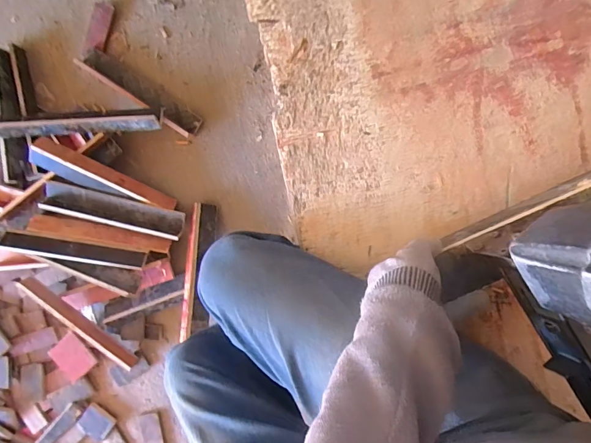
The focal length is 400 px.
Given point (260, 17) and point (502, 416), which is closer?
point (502, 416)

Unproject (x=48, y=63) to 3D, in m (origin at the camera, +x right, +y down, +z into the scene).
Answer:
(-0.683, -0.436, 1.093)

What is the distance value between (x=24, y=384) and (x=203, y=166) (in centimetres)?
78.7

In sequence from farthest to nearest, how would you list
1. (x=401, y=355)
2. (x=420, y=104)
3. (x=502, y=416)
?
(x=420, y=104)
(x=502, y=416)
(x=401, y=355)

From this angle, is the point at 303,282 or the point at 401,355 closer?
the point at 401,355

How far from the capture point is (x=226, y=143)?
1.102 m

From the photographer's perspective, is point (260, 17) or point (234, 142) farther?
point (234, 142)

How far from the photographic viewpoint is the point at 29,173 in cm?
110.1

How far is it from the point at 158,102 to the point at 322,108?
2.547 ft

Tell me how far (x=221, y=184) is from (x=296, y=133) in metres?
0.689

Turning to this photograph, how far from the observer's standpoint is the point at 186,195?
3.647 feet

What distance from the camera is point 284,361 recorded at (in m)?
0.407

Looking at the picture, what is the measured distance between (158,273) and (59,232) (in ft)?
0.898

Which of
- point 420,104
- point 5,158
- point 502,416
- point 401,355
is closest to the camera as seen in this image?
point 401,355

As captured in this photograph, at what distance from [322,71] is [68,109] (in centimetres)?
94.6

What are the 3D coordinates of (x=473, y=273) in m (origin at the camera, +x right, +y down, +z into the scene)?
(0.171, 0.050, 0.380)

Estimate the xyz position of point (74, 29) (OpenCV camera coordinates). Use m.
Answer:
(-0.601, -0.525, 1.077)

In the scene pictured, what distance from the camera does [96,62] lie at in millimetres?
1073

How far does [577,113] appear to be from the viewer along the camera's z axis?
0.419 m

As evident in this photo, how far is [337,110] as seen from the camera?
0.448 metres

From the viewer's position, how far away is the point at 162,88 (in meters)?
1.087

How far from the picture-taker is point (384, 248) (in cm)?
45.7

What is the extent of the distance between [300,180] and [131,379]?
98.1cm
